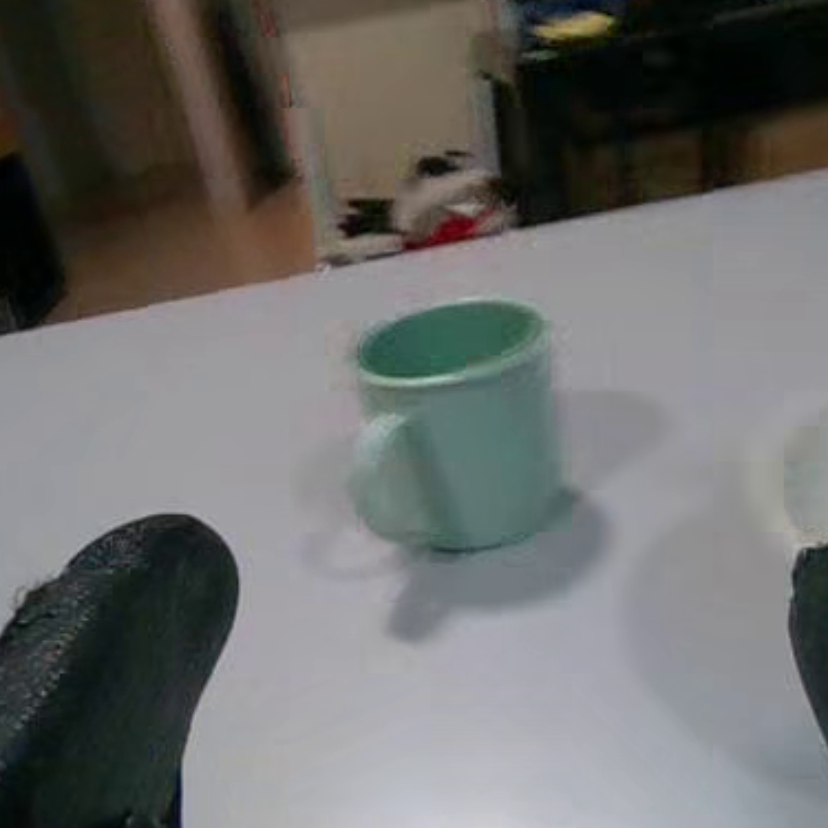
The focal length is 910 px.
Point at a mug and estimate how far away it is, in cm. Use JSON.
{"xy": [458, 420], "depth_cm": 32.1}
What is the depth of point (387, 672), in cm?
31.4
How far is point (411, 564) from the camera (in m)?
0.363
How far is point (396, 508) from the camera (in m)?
0.338
